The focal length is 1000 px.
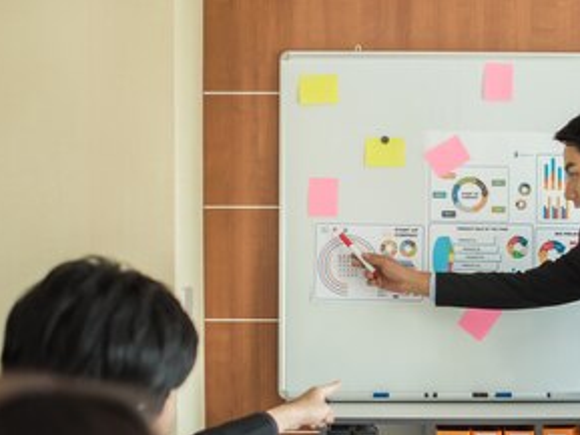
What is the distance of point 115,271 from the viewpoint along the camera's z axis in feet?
4.19

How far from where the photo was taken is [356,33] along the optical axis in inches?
116

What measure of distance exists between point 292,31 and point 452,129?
1.80 feet

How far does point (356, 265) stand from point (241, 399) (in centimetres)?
52

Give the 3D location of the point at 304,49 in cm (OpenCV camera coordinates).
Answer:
(4, -49, 296)

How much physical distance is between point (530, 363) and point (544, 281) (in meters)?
0.33

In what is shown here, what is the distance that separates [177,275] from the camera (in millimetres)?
2620

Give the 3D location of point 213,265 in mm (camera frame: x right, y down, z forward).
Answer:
(-221, 142, 2962)

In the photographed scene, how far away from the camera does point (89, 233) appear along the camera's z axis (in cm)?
261

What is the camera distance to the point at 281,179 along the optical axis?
9.53ft

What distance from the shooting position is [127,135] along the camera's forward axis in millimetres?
2607

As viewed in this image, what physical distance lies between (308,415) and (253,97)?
1293mm

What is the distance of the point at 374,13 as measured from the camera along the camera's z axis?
2.95 metres

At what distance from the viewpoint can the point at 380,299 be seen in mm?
2852

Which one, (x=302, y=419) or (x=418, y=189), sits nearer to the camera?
(x=302, y=419)

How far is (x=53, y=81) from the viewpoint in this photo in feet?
8.67

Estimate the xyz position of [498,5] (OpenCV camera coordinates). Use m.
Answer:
(0.61, -0.62, 2.92)

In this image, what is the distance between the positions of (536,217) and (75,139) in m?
1.29

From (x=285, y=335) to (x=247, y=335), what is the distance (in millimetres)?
126

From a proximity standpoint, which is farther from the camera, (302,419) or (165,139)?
(165,139)
